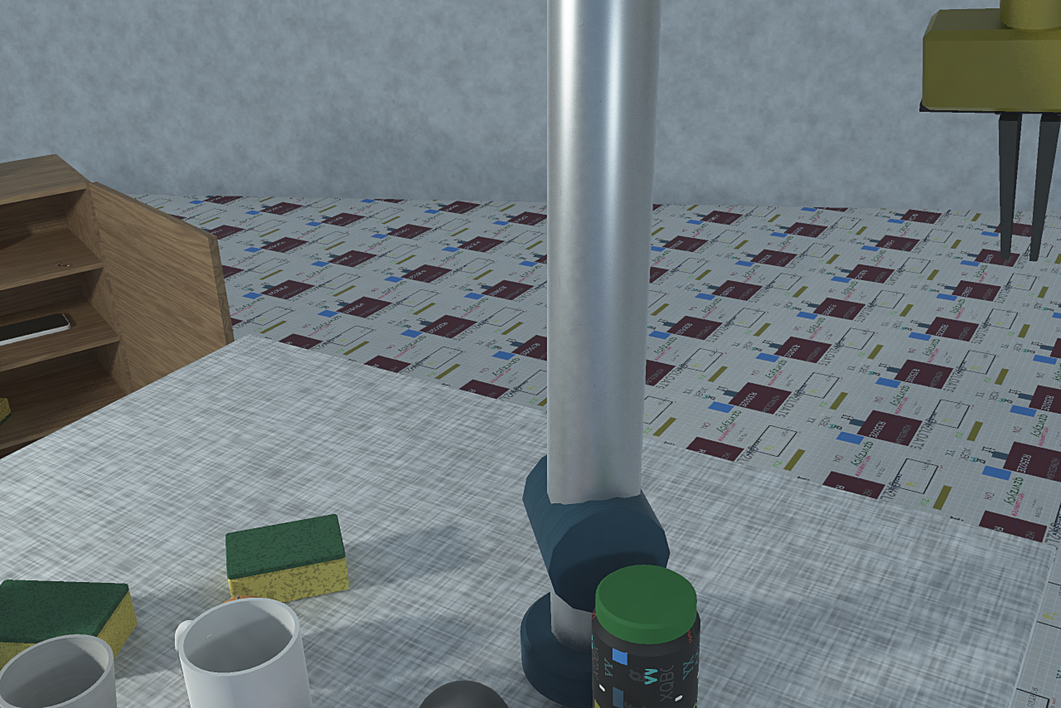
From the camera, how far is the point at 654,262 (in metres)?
3.370

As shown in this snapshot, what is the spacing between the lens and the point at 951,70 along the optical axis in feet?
2.102

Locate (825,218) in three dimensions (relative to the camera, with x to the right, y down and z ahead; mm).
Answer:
(1015, -467, 3696)

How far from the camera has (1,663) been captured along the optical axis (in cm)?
79.6

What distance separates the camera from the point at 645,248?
641mm

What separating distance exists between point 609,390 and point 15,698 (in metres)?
0.436

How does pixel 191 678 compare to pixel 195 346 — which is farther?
pixel 195 346

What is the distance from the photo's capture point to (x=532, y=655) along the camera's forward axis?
758mm

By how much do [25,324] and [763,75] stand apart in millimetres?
2568

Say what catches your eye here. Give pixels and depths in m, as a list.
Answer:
- jar (645, 640): 0.628 m
- sponge (62, 613): 0.806 m

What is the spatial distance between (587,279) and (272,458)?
55.5cm

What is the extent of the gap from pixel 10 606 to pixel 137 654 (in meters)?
0.102

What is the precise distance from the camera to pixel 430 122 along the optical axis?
3.928 meters

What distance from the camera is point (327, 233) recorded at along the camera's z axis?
3743 millimetres

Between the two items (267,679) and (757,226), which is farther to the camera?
(757,226)

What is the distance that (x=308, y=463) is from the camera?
107.1 cm

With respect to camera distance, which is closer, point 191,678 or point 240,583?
point 191,678

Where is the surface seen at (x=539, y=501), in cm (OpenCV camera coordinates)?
(0.6, 10.1, 73.8)
